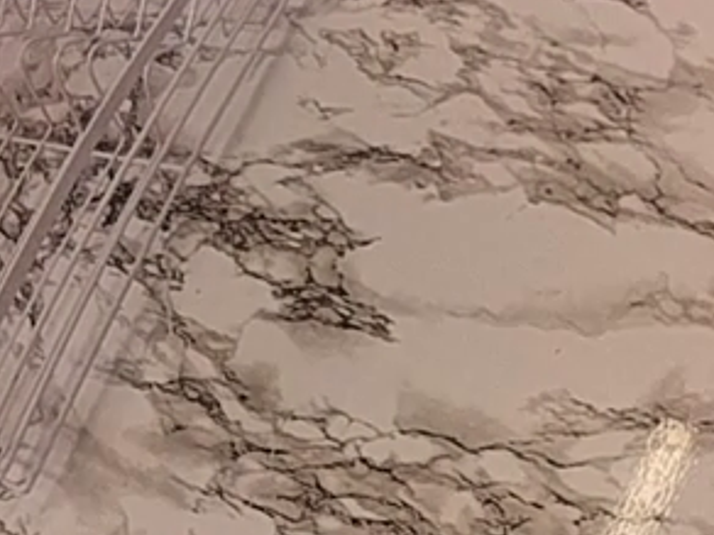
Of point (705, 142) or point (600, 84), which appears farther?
point (600, 84)

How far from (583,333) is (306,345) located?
5.22 inches

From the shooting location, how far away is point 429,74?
0.48 metres

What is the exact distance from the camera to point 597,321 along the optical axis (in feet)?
1.25

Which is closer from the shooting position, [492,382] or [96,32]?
[492,382]

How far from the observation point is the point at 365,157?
0.46 meters

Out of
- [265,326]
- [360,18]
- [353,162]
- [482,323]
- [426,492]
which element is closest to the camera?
[426,492]

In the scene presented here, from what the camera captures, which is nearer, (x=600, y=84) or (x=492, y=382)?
(x=492, y=382)

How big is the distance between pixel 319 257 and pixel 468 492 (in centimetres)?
14.6

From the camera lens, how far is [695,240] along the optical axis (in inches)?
15.26

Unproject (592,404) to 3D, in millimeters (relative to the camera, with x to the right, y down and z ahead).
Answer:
(105, 61, 362)

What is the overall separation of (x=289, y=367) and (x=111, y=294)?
0.389 feet

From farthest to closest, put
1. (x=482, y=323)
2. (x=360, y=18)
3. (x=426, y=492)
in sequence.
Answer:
(x=360, y=18)
(x=482, y=323)
(x=426, y=492)

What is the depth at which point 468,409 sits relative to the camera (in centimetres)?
37.5

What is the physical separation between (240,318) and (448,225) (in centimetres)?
11.6

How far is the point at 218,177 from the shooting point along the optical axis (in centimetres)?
47.9

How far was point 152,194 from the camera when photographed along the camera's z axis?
48.6 centimetres

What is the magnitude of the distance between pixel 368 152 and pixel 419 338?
0.386 ft

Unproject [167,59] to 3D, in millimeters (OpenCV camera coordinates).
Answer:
(-127, -138, 542)

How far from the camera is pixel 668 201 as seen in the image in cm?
40.1

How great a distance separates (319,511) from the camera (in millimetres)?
368

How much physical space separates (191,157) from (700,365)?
0.31 metres

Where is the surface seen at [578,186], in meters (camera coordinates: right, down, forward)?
(0.113, -0.041, 0.419)
